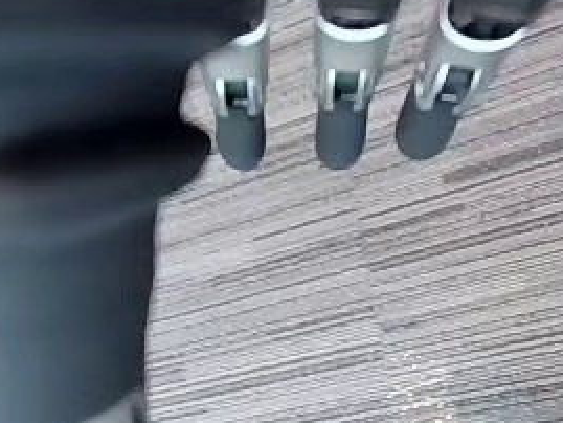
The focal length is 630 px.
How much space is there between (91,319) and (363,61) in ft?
0.341

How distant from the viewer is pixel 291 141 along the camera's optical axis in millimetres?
728

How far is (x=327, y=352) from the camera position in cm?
64.7

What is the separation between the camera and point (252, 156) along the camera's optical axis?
19.7 cm

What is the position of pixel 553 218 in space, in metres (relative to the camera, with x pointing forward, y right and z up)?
(0.599, 0.246, -0.009)

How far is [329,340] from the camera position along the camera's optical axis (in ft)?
2.134

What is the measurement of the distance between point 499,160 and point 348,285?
186 millimetres

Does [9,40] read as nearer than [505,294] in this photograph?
Yes

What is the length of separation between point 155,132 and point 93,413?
3.6cm

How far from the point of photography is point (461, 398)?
591 mm

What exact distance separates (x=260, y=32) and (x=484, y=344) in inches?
20.13

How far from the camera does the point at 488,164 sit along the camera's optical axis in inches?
24.91

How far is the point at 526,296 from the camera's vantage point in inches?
23.29

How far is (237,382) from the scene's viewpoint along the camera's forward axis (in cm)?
66.9

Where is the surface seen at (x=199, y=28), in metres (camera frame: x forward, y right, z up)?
(0.063, -0.008, 0.017)

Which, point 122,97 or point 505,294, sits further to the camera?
point 505,294

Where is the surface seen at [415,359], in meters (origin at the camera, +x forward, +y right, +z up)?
(0.613, 0.131, -0.144)

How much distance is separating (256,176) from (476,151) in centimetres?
23.4

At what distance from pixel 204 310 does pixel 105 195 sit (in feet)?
2.174

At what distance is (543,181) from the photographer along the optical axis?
2.001ft
